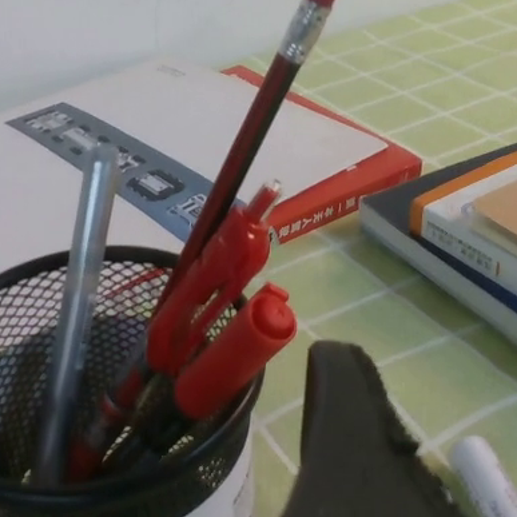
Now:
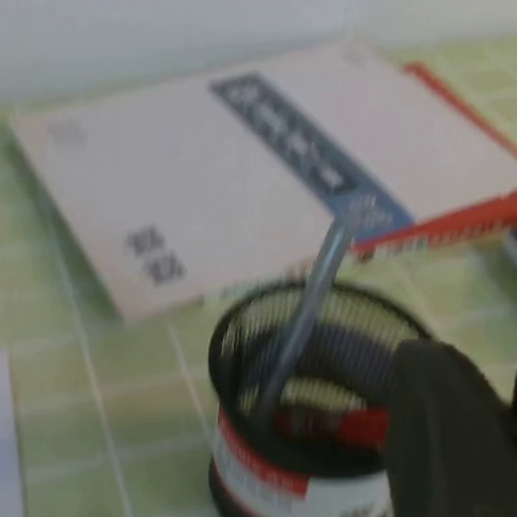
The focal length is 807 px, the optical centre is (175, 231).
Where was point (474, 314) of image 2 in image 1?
[344, 303]
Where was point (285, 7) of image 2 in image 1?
[81, 32]
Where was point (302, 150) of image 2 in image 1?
[118, 164]
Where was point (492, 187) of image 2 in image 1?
[337, 164]
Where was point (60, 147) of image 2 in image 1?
out of view
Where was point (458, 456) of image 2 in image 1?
on the gripper
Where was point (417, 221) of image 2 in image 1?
hidden
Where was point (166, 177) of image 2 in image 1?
out of view
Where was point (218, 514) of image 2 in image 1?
out of view
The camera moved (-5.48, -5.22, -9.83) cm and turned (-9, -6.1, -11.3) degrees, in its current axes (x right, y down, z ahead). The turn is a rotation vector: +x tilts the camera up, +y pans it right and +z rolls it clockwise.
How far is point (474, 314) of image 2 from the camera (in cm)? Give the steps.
Match in image 1: (344, 303)
Lens distortion: small
Corrected for the turn = (344, 303) rotated by (9, 6.1, 11.3) degrees = (429, 218)
Disparity in y = 218 − 314 = -96 px
Pixels from centre = 218 − 231 = -13 px
Depth = (focal length × move down − pixels from centre × move ahead) / disparity = (807 × (-5.22) − (-13) × (-9.83)) / (-96) = (-4212.54 − 127.79) / (-96) = -4340.33 / (-96) = 45.2 cm
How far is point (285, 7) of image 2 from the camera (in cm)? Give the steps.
Match in image 1: (81, 32)
Lens distortion: small
Corrected for the turn = (81, 32) rotated by (9, 6.1, 11.3) degrees = (220, -114)
Disparity in y = -114 − 7 = -121 px
Pixels from centre = -114 − 231 = -345 px
Depth = (focal length × move down − pixels from centre × move ahead) / disparity = (807 × (-5.22) − (-345) × (-9.83)) / (-121) = (-4212.54 − 3391.35) / (-121) = -7603.89 / (-121) = 62.8 cm
